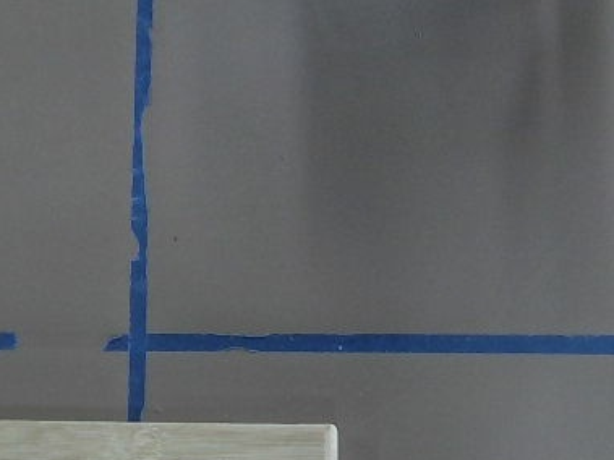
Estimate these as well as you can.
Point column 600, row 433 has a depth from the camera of 37.2 cm.
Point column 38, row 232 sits 43.4 cm from the camera.
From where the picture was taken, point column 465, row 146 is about 39.8 cm away.
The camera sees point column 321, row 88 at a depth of 41.4 cm.
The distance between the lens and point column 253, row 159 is 41.7 cm.
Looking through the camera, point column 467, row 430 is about 38.3 cm away.
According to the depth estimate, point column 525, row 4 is 40.0 cm from the camera.
